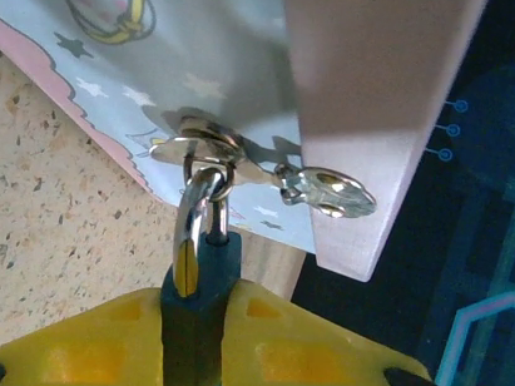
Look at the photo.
Sweeping the silvery shackle @ (192, 223) farther from the silver wing latch @ (326, 192): fingers go on which side of the silvery shackle @ (192, 223), right or left, in the camera view? Return JSON. -> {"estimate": "right"}
A box must be placed so both the silver wing latch @ (326, 192) and the silvery shackle @ (192, 223) are to its right in the image. Which one should it sit just beside, the silvery shackle @ (192, 223) or the silver wing latch @ (326, 192)? Return JSON. -> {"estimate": "the silvery shackle"}
